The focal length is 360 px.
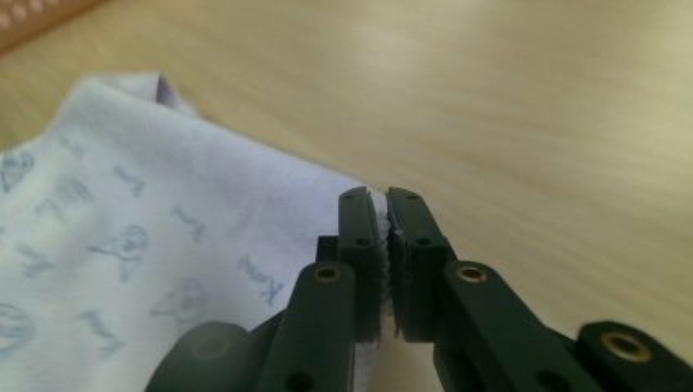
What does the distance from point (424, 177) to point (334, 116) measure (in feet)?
0.231

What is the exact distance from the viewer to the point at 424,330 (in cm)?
7.9

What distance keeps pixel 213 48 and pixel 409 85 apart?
163mm

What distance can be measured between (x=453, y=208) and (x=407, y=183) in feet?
0.086

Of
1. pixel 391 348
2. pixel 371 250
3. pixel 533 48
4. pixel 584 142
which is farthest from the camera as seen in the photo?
pixel 533 48

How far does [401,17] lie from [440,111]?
0.110m

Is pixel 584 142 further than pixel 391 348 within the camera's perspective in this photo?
Yes

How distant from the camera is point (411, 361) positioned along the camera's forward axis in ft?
0.445

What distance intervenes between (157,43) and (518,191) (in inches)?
11.80

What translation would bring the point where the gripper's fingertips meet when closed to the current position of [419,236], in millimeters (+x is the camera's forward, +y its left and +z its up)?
(-31, -8, -3)

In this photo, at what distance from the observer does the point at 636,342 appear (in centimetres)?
5.4

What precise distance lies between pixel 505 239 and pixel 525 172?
0.041m

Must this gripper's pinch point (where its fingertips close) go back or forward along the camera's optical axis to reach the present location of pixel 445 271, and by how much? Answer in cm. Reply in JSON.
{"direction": "back", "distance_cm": 4.1}

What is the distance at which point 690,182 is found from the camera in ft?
0.538

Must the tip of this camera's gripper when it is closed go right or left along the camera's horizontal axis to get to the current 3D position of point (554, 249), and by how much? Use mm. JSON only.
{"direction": "right", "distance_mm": 82}

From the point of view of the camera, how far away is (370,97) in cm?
22.5

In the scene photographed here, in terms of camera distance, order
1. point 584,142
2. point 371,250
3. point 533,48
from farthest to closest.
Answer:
point 533,48
point 584,142
point 371,250

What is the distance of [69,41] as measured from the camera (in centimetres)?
31.8

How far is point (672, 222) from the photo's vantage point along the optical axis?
154 mm

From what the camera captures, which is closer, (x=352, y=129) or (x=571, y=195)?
(x=571, y=195)

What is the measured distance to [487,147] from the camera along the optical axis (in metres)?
0.191

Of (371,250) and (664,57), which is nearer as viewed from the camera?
(371,250)

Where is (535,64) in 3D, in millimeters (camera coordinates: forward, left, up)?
(224, -120, 83)

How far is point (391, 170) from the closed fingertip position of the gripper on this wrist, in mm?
81

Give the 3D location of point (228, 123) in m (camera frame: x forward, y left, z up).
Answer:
(0.227, 0.075, 0.046)

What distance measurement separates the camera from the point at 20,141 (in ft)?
0.796

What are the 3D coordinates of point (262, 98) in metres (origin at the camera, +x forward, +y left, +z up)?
(0.236, 0.056, 0.064)
